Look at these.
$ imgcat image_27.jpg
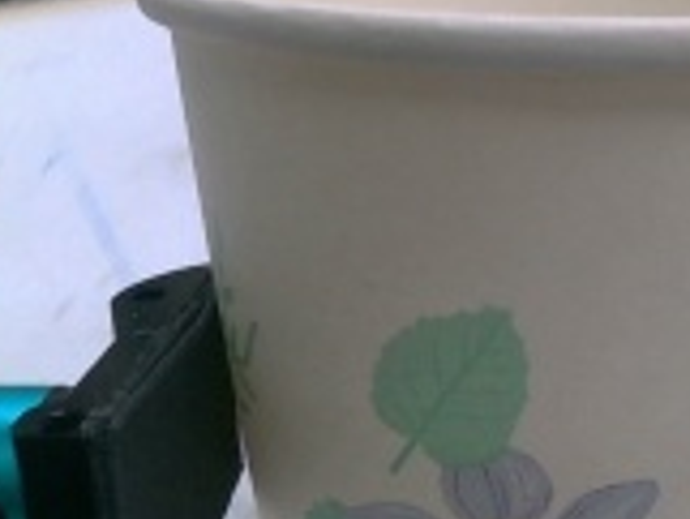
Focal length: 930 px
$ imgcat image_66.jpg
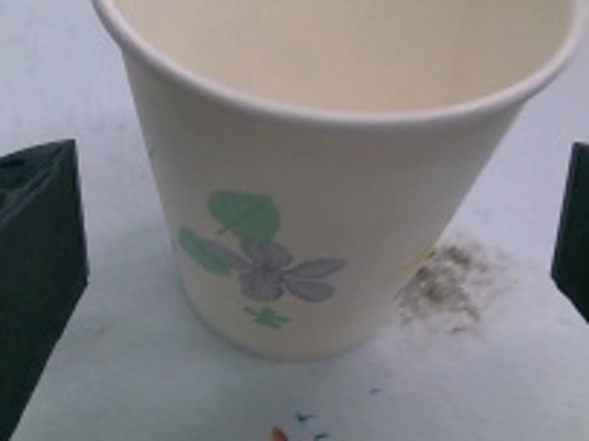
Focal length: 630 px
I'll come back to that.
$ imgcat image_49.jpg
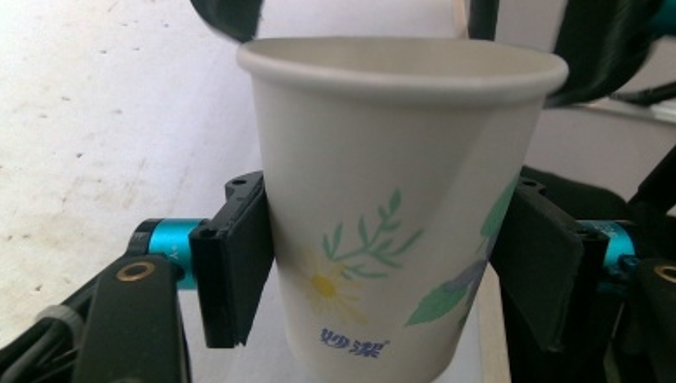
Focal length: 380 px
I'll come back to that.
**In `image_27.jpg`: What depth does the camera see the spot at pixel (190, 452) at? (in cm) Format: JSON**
{"answer_cm": 8.5}

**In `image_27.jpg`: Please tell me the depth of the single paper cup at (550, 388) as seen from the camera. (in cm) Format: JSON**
{"answer_cm": 6.9}

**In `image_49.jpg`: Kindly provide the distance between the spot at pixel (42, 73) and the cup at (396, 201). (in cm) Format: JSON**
{"answer_cm": 25.4}

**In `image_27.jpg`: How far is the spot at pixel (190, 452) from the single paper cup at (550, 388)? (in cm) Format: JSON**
{"answer_cm": 3.4}

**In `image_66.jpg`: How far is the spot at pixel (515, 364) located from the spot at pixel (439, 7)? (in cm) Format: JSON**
{"answer_cm": 8.0}

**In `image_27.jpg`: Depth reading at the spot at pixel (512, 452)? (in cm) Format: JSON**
{"answer_cm": 7.1}

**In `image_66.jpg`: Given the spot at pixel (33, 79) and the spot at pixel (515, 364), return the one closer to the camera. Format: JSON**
{"answer": "spot at pixel (515, 364)"}

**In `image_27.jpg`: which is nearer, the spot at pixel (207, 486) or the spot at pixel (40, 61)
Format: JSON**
{"answer": "spot at pixel (207, 486)"}

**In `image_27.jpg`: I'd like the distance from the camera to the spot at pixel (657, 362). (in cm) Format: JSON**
{"answer_cm": 6.7}

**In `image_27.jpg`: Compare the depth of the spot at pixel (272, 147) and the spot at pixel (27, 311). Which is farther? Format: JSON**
{"answer": "spot at pixel (27, 311)"}

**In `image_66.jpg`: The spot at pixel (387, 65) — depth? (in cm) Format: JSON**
{"answer_cm": 13.3}

